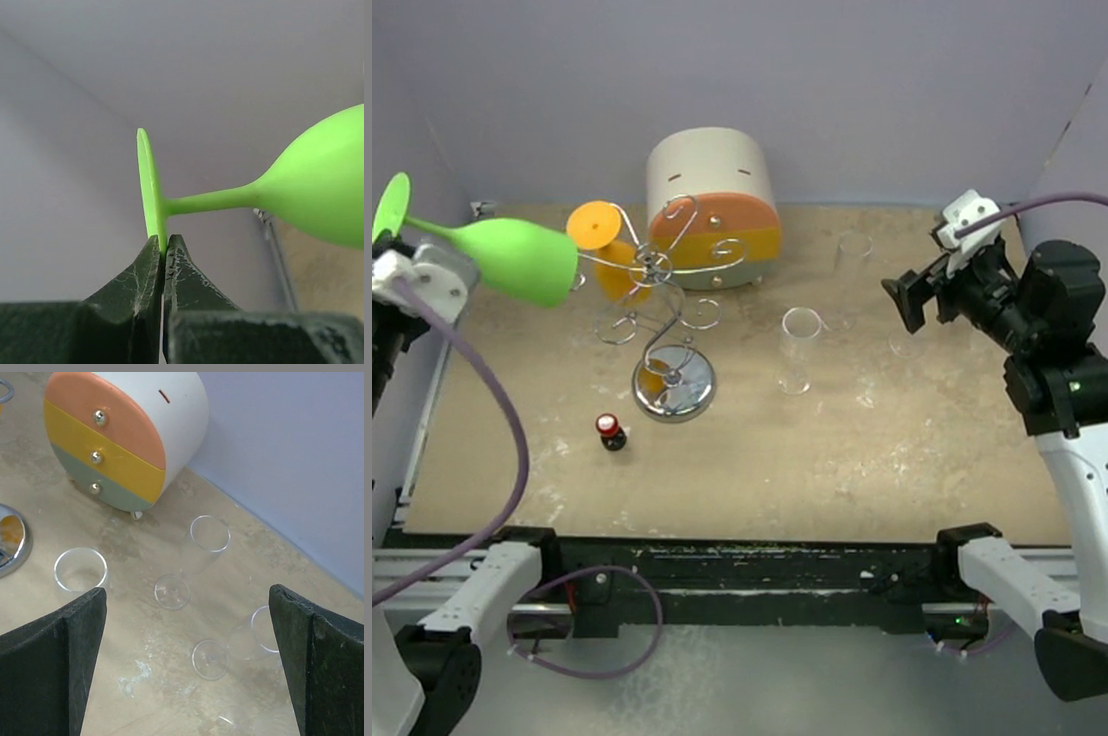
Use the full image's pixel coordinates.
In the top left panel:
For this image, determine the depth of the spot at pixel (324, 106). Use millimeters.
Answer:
Roughly 763 millimeters.
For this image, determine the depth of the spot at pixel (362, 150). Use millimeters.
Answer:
Roughly 141 millimeters.
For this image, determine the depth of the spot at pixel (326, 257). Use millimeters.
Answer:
Roughly 699 millimeters.
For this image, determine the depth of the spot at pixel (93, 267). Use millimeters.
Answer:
Roughly 463 millimeters.
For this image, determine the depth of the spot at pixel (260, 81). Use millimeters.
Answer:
Roughly 723 millimeters.
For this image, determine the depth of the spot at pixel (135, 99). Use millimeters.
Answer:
Roughly 743 millimeters.
